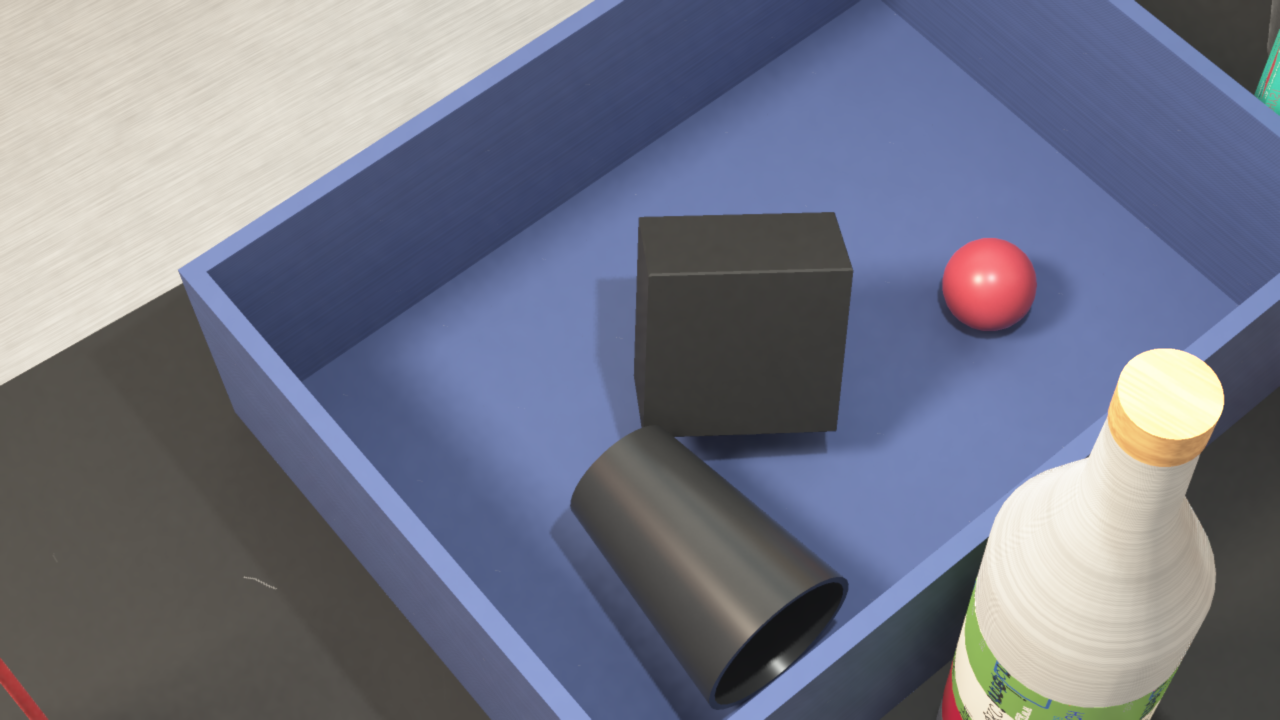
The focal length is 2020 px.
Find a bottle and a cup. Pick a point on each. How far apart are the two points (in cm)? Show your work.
Bottle: pixel (1097, 565), depth ≈ 63.6 cm
Cup: pixel (706, 565), depth ≈ 80.5 cm
Offset across the image ≈ 11.9 cm
Depth offset = 80.5 - 63.6 = 16.9 cm
Distance = √(offset across the image² + depth offset²) = √(11.9² + 16.9²) = 20.7 cm
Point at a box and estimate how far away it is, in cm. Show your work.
Position in the image: (741, 323)
Opposite edges: (740, 214), (746, 434)
Apparent size = √((746 - 740)² + (434 - 214)²) = 220 px
Physical size ≈ 9.6 cm
Distance from the camera = focal length × physical size / apparent size = 2020 × 9.6 / 220 = 88.1 cm
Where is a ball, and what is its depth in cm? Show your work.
Position in the image: (989, 284)
Opposite edges: (942, 284), (1036, 284)
Apparent size = 1036 - 942 = 94 px
Physical size ≈ 4.2 cm
Distance from the camera = focal length × physical size / apparent size = 2020 × 4.2 / 94 = 90.3 cm
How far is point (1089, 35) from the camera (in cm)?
91.4
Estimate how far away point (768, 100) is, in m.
1.01
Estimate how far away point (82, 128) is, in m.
1.92
